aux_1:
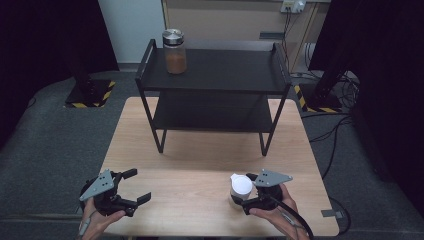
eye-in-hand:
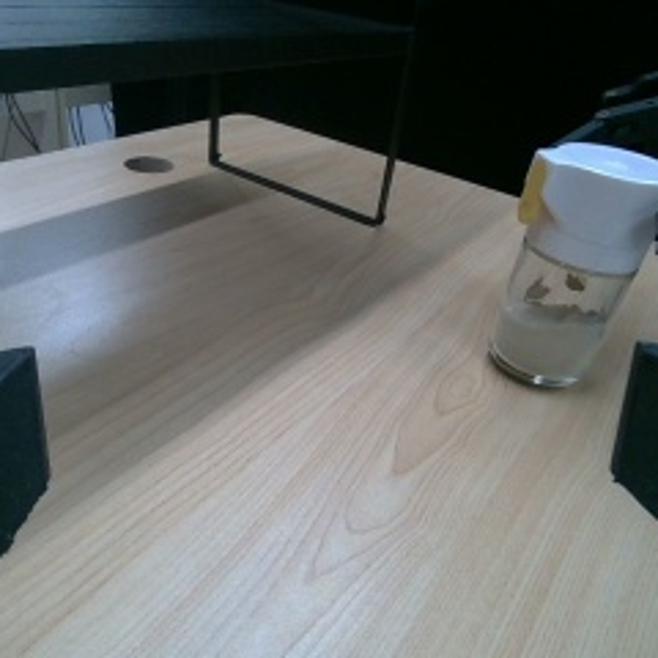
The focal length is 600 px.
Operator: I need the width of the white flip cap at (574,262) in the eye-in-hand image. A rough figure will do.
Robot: About 8 centimeters, judging by the image.
